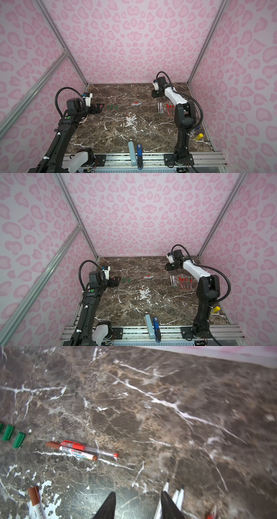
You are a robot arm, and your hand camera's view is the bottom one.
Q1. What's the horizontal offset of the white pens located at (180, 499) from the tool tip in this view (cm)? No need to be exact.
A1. Right by 8cm.

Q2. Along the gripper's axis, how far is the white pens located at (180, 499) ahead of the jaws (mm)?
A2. 46mm.

